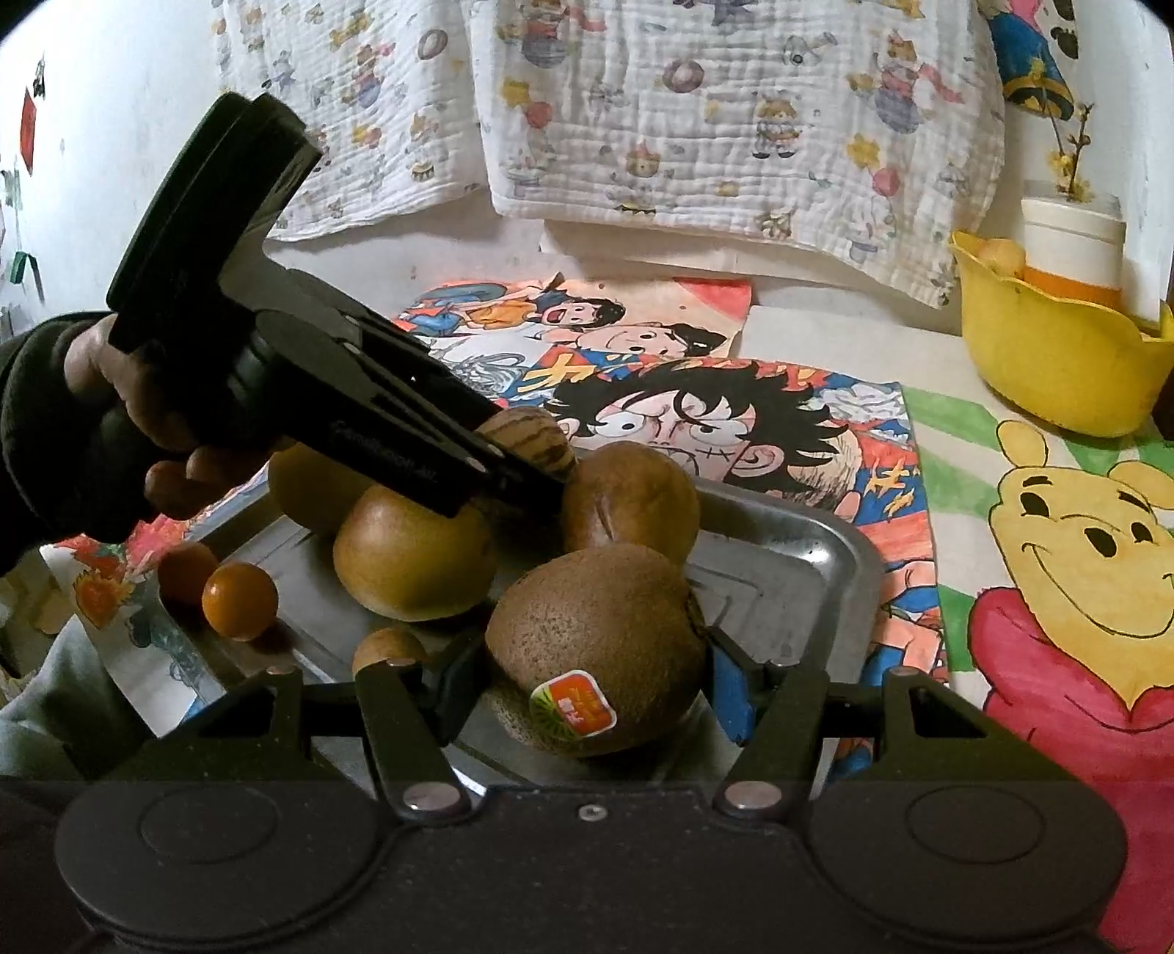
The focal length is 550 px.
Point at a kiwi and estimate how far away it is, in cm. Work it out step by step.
Pixel: (596, 630)
Opposite edges: (494, 667), (702, 634)
Size in the image = sqrt((702 - 494)**2 + (667 - 634)**2) = 211 px
Real size ~ 4.8 cm
Distance = focal length * real size / size in the image = 550 * 4.8 / 211 = 12.5 cm
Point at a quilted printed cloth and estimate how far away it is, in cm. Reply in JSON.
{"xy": [837, 127], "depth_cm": 32.9}
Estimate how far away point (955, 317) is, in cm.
39.5
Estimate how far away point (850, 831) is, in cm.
4.6
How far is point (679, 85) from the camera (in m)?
0.361
